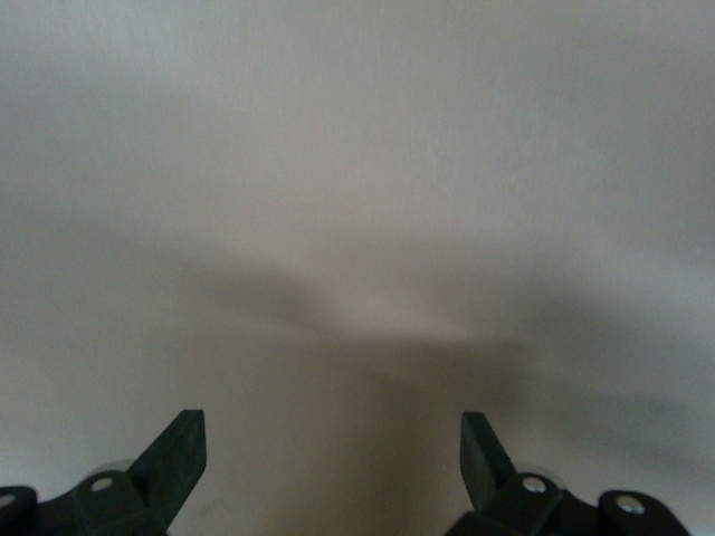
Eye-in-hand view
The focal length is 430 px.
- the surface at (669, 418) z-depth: 28.1 cm
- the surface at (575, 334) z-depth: 26.0 cm
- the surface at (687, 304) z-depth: 25.9 cm
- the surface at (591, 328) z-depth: 26.0 cm
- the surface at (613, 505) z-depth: 9.7 cm
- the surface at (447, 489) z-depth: 29.0 cm
